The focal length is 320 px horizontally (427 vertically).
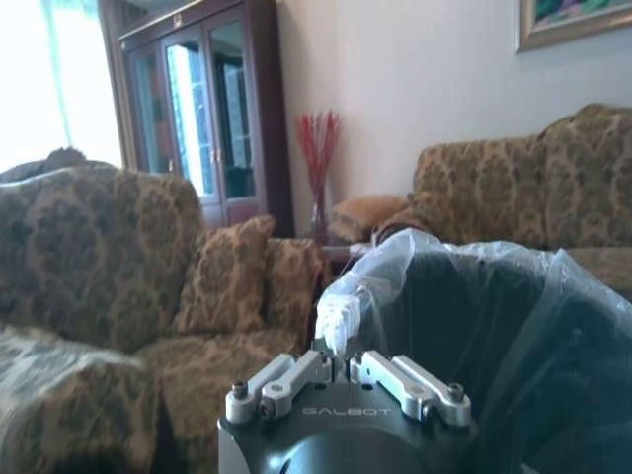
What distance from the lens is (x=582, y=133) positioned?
5.989 feet

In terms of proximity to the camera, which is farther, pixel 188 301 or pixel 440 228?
pixel 440 228

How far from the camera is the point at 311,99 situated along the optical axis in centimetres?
279.9

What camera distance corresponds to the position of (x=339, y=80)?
267.3 centimetres

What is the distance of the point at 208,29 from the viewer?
2.643m

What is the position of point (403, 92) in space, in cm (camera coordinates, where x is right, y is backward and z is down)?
(63.7, -246.5, -85.0)

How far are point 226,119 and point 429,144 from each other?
1671mm

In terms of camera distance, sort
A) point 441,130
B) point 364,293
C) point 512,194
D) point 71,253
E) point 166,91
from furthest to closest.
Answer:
point 166,91 → point 441,130 → point 512,194 → point 71,253 → point 364,293

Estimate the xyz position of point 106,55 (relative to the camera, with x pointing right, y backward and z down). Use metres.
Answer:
(-2.072, -3.094, -1.337)

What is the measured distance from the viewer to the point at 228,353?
1054 millimetres

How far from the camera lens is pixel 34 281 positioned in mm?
1001

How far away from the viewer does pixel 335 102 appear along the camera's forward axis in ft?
8.882

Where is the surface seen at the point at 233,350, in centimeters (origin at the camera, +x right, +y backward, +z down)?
(-28.9, -107.2, 27.5)

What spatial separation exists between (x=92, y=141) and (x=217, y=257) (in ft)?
8.287

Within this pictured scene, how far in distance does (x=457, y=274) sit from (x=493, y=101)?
2331 mm

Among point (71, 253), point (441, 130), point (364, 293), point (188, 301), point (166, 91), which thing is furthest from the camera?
point (166, 91)

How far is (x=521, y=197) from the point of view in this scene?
1923 mm

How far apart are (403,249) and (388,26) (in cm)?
252.7

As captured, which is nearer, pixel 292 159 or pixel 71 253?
pixel 71 253

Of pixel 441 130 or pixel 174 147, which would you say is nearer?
pixel 441 130

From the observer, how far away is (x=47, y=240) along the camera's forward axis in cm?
105.1

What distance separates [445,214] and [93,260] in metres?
1.626

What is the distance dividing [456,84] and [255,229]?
175.4 cm
